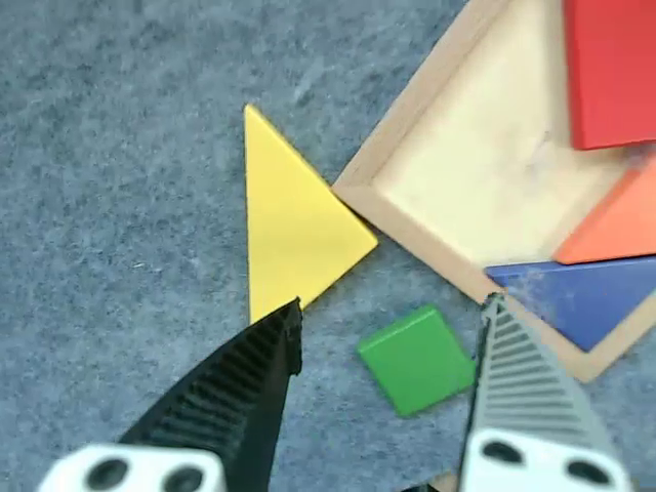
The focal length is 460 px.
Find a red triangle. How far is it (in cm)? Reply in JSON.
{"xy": [618, 230], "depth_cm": 15.6}
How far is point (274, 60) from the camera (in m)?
0.17
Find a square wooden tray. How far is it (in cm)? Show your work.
Position in the image: (467, 173)
Endpoints: (418, 256), (564, 63)
Apparent span = sqrt((564 - 418)^2 + (256 - 63)^2) = 242 px
True span ≈ 7.9 cm
Distance from the camera = focal length * true span / apparent span = 460 * 7.9 / 242 = 15.0 cm
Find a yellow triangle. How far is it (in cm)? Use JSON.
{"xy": [305, 240], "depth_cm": 17.1}
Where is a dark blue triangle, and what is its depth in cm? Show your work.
Position in the image: (584, 299)
Endpoints: (570, 265), (575, 343)
Apparent span = sqrt((575 - 570)^2 + (343 - 265)^2) = 78 px
True span ≈ 2.9 cm
Distance from the camera = focal length * true span / apparent span = 460 * 2.9 / 78 = 17.1 cm
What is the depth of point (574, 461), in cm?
7.1
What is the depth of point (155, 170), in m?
0.18
